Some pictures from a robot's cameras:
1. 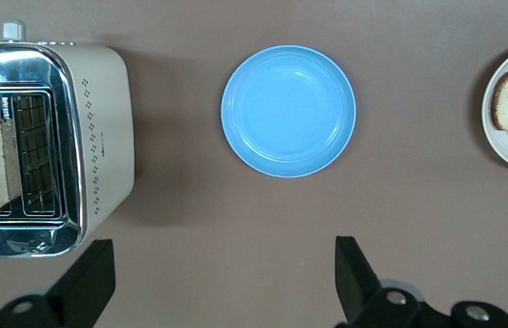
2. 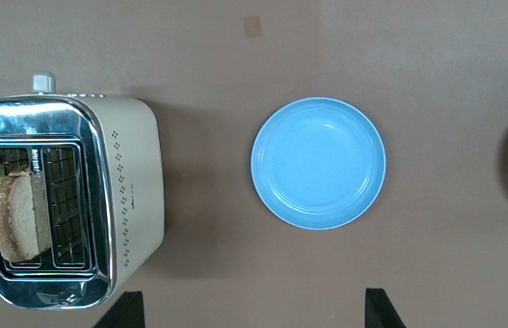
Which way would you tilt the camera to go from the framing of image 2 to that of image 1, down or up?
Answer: Down
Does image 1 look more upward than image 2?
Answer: No
